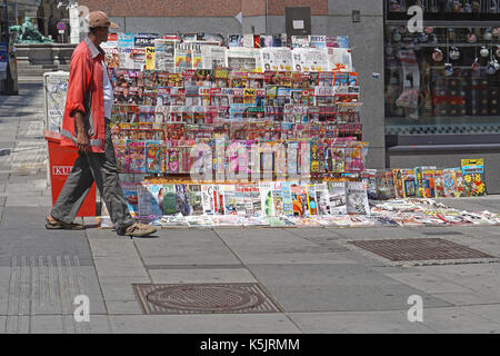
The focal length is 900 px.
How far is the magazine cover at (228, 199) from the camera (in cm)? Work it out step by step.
Opposite edges: (227, 185), (230, 214)
Actual size ≈ 32.6 cm
Apparent size = √((230 - 227)² + (214 - 185)²) = 29 px
Distance from the camera = focal length · actual size / apparent size = 900 · 32.6 / 29 = 1011.7 cm
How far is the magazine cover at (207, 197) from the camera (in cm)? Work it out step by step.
Opposite edges: (207, 184), (208, 214)
Actual size ≈ 33.1 cm
Apparent size = √((208 - 207)² + (214 - 184)²) = 30 px
Distance from the camera = focal length · actual size / apparent size = 900 · 33.1 / 30 = 993.0 cm
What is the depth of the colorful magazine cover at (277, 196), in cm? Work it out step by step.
Opposite edges: (276, 182), (278, 215)
Actual size ≈ 37.5 cm
Apparent size = √((278 - 276)² + (215 - 182)²) = 33 px
Distance from the camera = focal length · actual size / apparent size = 900 · 37.5 / 33 = 1022.7 cm
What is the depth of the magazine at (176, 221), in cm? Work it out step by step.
Opposite edges: (157, 221), (187, 220)
Actual size ≈ 31.8 cm
Apparent size = √((187 - 157)² + (221 - 220)²) = 30 px
Distance from the camera = focal length · actual size / apparent size = 900 · 31.8 / 30 = 954.0 cm
